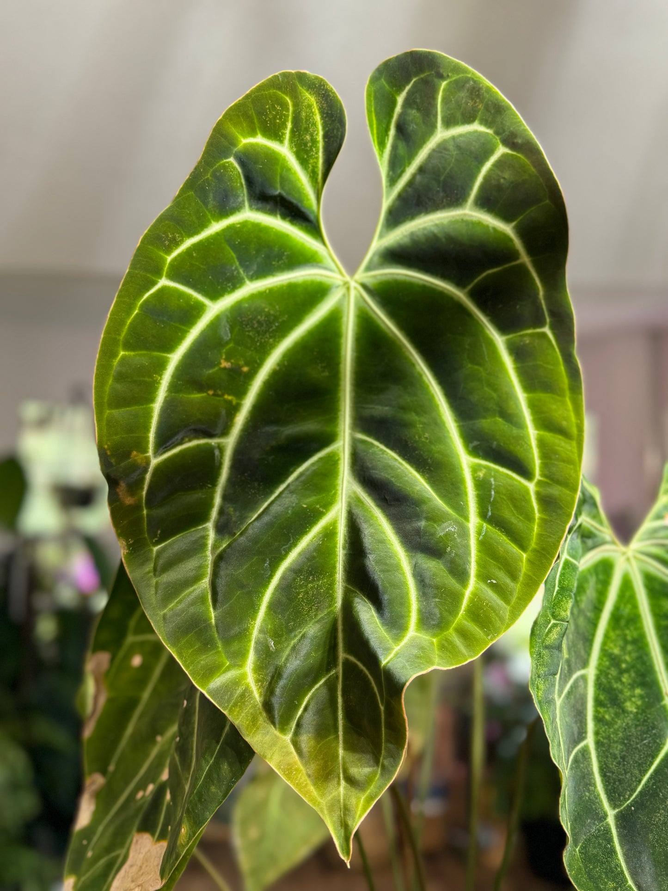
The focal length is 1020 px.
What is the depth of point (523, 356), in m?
0.363
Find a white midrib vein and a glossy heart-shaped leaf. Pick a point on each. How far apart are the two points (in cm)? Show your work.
White midrib vein: at (341, 513), depth ≈ 36.6 cm
Glossy heart-shaped leaf: at (345, 413), depth ≈ 37.3 cm
Offset across the image ≈ 3.6 cm
Depth offset = 37.3 - 36.6 = 0.7 cm
Straight-line distance = √(offset across the image² + depth offset²) = √(3.6² + 0.7²) = 3.7 cm
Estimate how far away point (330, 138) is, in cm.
37.8
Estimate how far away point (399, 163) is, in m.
0.383
